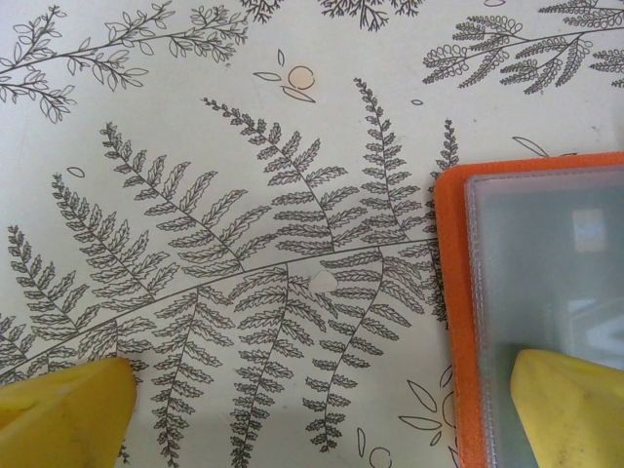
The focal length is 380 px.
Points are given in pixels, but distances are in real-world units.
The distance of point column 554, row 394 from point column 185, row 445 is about 3.4 in.
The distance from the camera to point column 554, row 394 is 3.1 in.
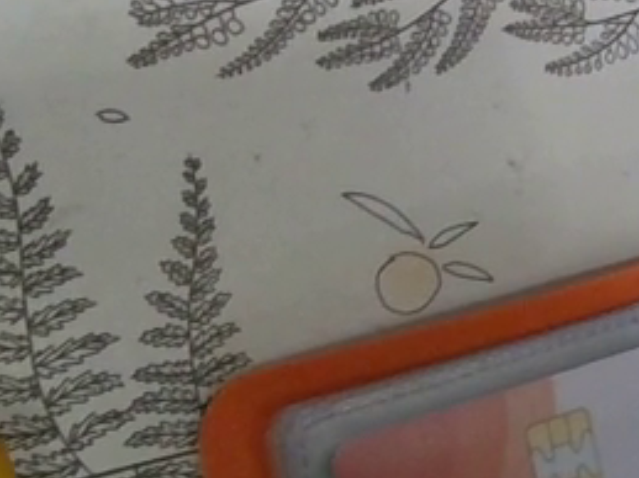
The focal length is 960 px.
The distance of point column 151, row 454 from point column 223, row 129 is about 1.5 in.
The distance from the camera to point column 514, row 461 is 4.5 in.
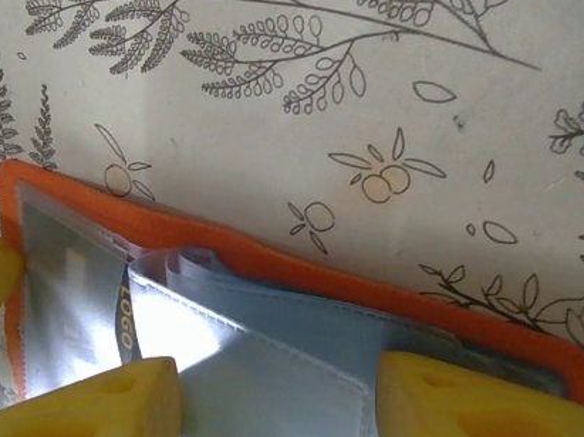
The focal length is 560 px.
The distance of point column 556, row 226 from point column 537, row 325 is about 0.7 in.
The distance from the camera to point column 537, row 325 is 3.5 in.
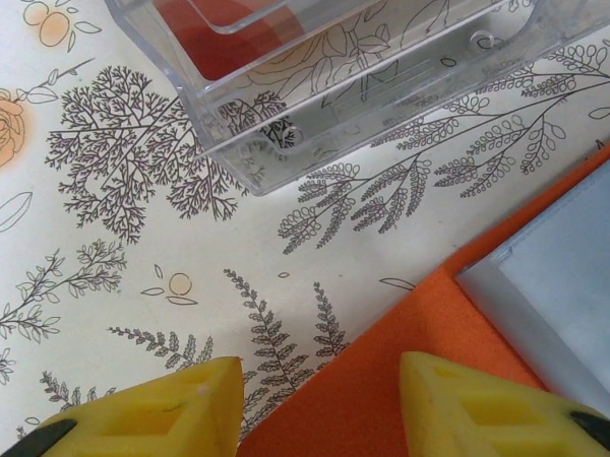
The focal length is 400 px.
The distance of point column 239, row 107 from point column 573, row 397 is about 4.8 in.
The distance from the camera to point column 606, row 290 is 3.7 in.
